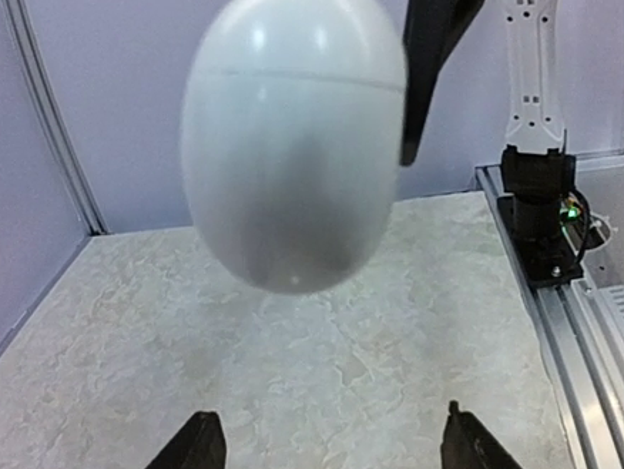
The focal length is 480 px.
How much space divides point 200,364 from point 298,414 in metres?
0.144

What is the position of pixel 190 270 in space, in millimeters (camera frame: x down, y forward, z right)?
(54, 703, -180)

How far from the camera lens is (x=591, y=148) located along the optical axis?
2.378ft

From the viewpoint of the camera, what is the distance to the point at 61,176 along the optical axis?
0.844 meters

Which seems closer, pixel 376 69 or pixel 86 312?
pixel 376 69

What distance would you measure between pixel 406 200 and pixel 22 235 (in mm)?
643

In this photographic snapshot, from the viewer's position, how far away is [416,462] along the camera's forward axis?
0.376 meters

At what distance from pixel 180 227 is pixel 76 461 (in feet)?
1.765

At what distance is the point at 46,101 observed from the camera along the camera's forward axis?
783mm

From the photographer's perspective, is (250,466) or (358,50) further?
(250,466)

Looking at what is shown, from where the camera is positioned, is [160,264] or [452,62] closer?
[452,62]

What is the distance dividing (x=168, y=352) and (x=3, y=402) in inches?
9.52

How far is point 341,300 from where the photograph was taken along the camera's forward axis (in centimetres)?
58.1

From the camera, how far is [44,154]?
31.40 inches

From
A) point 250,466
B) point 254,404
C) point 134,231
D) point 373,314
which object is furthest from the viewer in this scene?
point 134,231

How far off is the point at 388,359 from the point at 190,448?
424mm

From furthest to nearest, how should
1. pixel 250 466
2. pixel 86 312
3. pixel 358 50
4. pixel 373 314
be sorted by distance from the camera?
1. pixel 86 312
2. pixel 373 314
3. pixel 250 466
4. pixel 358 50

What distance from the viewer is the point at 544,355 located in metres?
0.435

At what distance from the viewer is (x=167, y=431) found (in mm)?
457

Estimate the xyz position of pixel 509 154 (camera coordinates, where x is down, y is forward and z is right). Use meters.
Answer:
(-0.085, 0.497, 0.217)

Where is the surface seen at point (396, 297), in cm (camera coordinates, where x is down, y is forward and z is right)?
(7.4, 56.2, 9.9)

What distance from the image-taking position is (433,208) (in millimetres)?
705

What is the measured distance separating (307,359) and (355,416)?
9.6 centimetres
